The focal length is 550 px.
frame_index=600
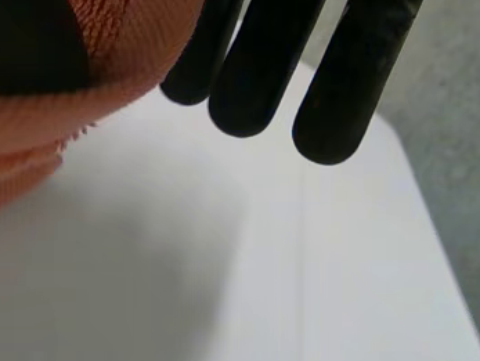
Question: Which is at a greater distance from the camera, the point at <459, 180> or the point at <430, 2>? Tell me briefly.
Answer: The point at <459, 180> is further.

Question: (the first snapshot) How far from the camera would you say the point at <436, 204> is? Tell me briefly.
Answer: The depth is 73 cm.

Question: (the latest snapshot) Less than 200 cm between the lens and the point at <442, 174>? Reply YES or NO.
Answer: YES

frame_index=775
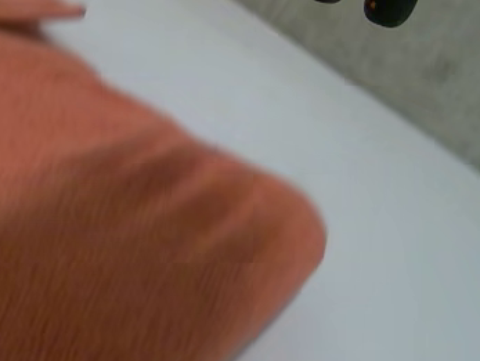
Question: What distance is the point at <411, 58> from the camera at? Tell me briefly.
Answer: 68 cm.

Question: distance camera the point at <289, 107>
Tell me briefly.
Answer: It's roughly 54 cm from the lens.

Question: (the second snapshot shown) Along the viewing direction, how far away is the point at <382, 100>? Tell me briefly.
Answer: Maybe 70 cm.

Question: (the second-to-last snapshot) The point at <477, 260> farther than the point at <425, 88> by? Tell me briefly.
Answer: Estimated 11 cm.

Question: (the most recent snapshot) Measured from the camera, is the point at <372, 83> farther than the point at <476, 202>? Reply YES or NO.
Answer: YES

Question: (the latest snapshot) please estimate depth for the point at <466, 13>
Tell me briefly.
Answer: I'd estimate 64 cm.

